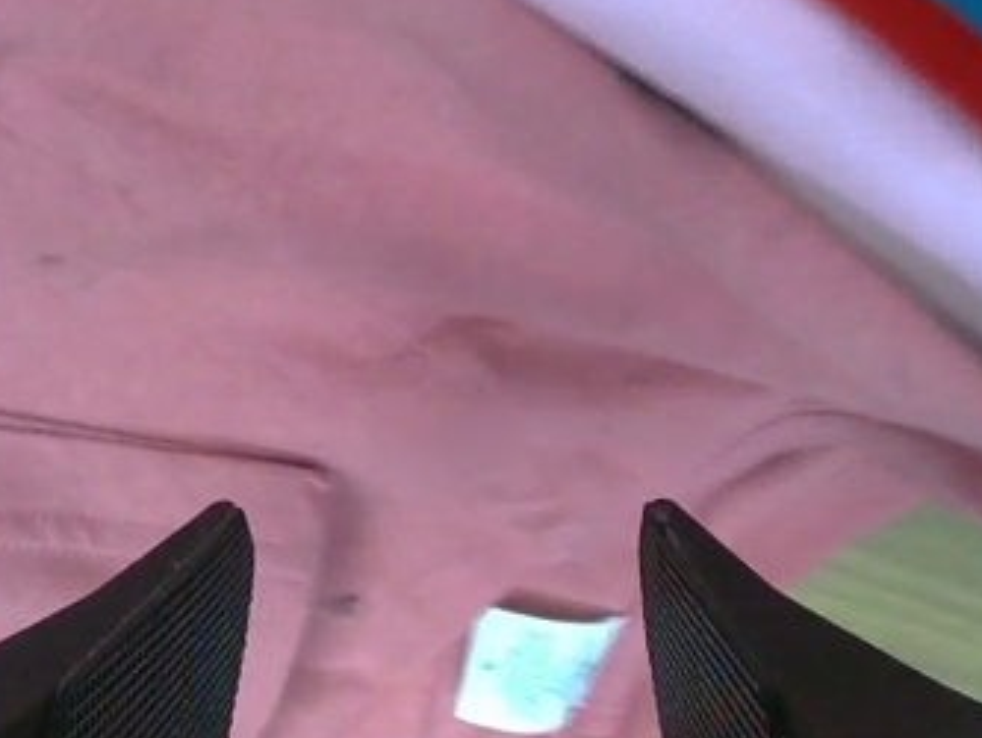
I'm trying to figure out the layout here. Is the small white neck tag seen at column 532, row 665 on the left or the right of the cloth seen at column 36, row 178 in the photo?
right
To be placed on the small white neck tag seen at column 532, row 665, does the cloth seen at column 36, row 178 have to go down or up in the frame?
down
